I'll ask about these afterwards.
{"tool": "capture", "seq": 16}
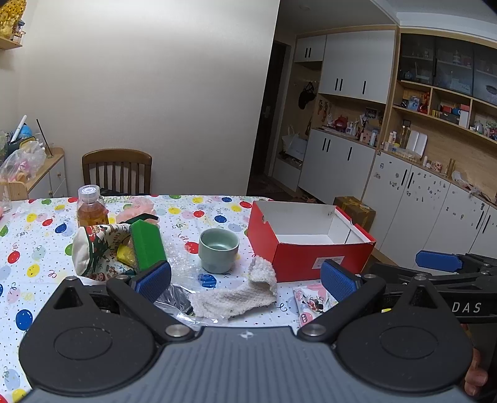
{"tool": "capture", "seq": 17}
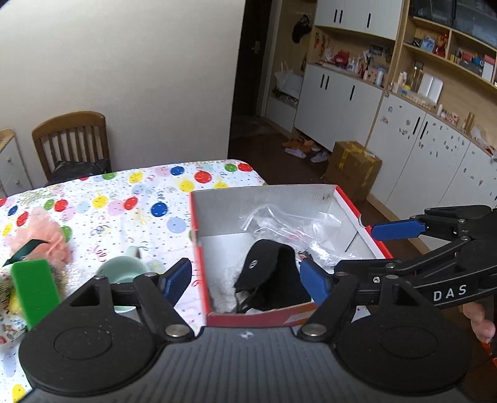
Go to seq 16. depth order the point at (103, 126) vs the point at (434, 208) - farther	The point at (434, 208)
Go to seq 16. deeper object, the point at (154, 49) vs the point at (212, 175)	The point at (212, 175)
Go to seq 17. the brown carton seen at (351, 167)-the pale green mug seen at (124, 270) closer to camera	The pale green mug
